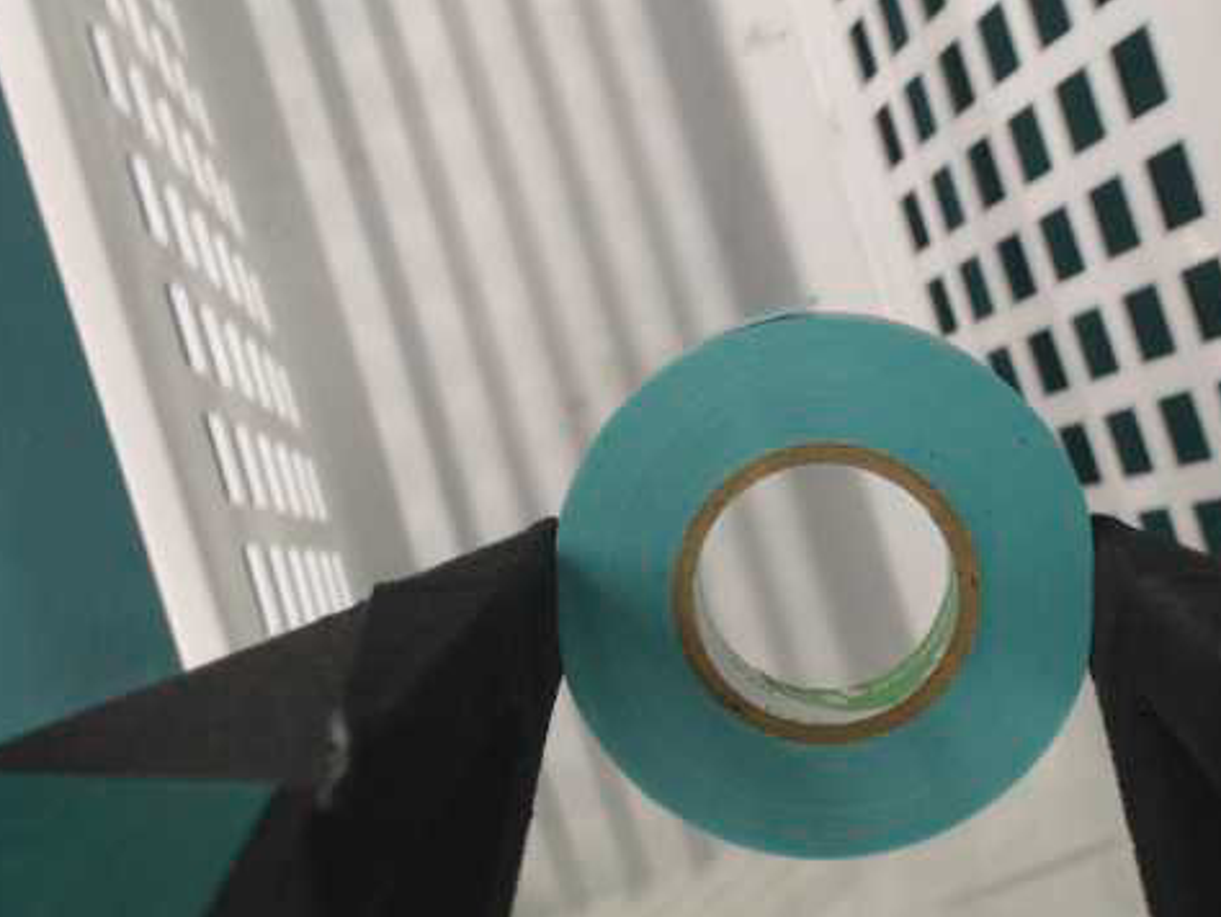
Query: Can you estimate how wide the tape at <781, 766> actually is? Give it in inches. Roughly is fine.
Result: 2 inches
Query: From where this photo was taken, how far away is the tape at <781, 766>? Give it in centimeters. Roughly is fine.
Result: 16 centimeters
